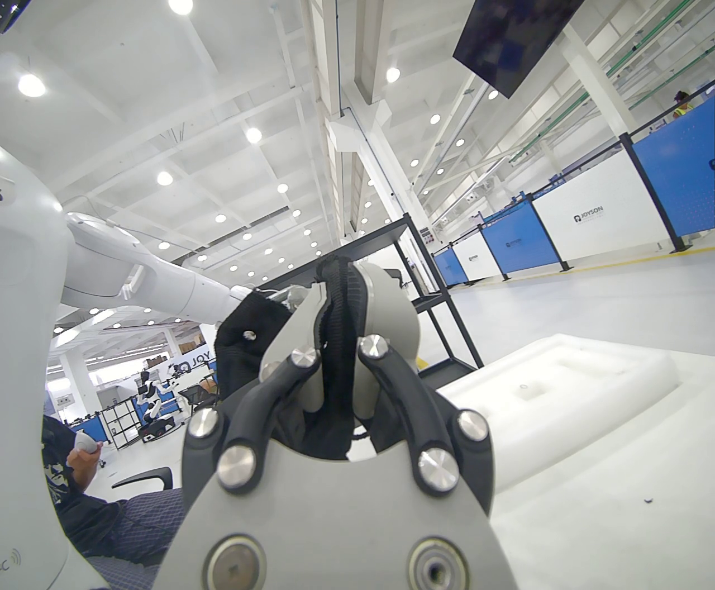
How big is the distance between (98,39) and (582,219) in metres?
5.38

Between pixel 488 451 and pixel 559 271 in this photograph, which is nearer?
pixel 488 451

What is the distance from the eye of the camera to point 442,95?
4.42m

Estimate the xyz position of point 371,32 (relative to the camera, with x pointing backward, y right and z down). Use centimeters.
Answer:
(-303.5, 33.1, -303.7)

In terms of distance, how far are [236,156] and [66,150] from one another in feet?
7.19

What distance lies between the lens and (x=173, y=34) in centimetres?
266.0

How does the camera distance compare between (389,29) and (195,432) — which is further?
(389,29)

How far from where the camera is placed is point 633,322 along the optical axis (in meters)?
1.47

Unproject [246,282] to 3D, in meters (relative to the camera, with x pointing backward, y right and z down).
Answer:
(-6.904, -2.537, -0.066)

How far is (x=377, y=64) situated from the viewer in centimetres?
327.5

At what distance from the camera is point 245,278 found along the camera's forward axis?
6811 millimetres

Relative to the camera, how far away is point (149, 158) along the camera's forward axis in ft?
12.69

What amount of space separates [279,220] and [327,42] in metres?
3.90

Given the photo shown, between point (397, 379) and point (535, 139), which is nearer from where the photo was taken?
point (397, 379)

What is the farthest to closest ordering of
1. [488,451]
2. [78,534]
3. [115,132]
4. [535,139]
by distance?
1. [535,139]
2. [115,132]
3. [78,534]
4. [488,451]

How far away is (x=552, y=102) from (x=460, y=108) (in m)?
1.50

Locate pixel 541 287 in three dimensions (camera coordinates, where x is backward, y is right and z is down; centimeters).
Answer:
(-310.7, 237.4, 2.2)

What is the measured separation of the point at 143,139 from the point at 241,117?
1357 mm

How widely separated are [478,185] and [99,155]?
6.47 m

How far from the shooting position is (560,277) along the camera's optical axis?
3.14 meters

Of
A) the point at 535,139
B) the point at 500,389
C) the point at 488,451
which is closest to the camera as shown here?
the point at 488,451

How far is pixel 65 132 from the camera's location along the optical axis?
3032mm

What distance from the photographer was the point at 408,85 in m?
4.03
